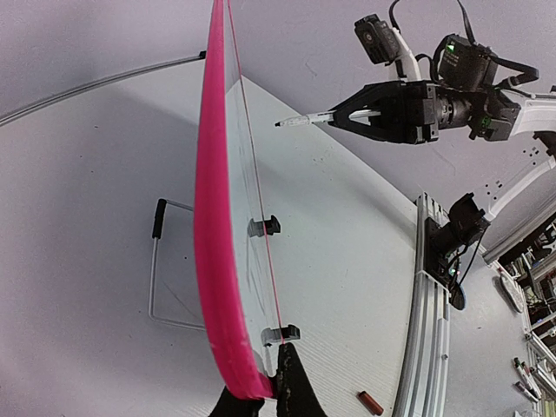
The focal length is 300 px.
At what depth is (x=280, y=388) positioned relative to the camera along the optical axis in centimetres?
6.8

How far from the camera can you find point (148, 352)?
251mm

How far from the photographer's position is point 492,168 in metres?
0.619

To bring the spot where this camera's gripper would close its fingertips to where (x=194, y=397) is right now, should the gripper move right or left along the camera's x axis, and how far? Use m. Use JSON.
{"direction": "left", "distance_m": 0.075}

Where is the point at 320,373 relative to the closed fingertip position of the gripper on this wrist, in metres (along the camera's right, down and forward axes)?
(0.059, 0.153, 0.220)

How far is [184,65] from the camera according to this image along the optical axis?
26.07 inches

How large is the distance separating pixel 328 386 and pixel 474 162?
25.60 inches

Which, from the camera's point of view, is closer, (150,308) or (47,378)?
(47,378)

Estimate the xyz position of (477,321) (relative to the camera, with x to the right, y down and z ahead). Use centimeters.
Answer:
(46.3, 26.3, 51.5)

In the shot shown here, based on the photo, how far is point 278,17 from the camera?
0.669 metres

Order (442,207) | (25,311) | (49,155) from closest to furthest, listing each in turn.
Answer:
(25,311) → (49,155) → (442,207)

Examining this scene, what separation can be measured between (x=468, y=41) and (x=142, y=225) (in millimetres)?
454

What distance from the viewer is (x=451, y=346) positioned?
428 millimetres

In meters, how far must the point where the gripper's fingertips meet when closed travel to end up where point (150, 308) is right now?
0.235

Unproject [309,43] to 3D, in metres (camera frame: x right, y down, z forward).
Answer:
(0.099, -0.407, 0.673)

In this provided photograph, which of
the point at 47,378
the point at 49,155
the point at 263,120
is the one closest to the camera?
the point at 47,378

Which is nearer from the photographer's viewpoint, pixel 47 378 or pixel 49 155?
pixel 47 378

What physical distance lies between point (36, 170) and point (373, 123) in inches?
16.75

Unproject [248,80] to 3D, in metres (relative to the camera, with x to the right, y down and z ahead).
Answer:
(-0.058, -0.327, 0.741)

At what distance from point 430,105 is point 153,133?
407mm

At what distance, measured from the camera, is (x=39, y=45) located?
327 millimetres

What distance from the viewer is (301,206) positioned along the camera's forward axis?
500 millimetres

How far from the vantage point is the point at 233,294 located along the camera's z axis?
2.16 inches

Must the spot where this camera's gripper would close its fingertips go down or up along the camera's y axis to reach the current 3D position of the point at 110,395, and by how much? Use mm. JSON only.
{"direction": "down", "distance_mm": 126}

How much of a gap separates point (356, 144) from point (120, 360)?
2.375 ft

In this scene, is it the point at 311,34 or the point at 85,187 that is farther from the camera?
the point at 311,34

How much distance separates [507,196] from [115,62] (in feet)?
2.760
